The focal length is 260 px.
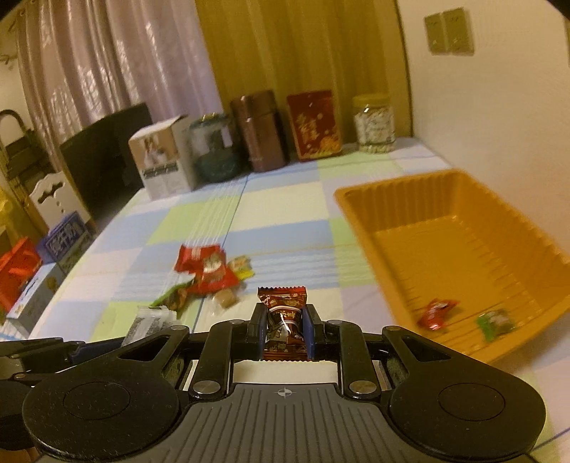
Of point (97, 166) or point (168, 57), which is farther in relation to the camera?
point (168, 57)

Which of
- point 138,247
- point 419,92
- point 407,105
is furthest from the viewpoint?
point 407,105

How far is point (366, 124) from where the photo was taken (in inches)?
21.74

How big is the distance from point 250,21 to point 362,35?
0.925 feet

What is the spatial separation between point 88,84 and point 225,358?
6.654 feet

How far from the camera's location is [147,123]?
91.6 centimetres

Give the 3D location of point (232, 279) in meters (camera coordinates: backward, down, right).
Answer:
(-0.323, 0.039, -0.060)

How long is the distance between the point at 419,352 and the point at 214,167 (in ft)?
2.05

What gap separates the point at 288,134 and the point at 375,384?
663 mm

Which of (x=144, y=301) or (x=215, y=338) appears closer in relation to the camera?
(x=215, y=338)

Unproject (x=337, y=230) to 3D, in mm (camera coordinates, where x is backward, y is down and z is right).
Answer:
(-383, -25, 81)

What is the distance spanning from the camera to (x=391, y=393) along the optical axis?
5.4 cm

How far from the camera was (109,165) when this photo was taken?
2.604 ft

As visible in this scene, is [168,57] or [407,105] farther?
[168,57]

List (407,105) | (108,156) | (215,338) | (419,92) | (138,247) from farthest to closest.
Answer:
(108,156), (407,105), (419,92), (138,247), (215,338)

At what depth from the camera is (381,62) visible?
1.741 feet

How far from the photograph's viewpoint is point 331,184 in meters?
0.50

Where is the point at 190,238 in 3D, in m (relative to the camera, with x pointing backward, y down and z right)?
(-0.460, -0.016, -0.164)

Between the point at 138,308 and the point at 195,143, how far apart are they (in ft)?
1.41

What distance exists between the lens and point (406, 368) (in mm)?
62

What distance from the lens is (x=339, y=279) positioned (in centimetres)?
30.6

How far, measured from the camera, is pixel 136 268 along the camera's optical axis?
421 mm

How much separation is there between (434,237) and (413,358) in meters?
0.31
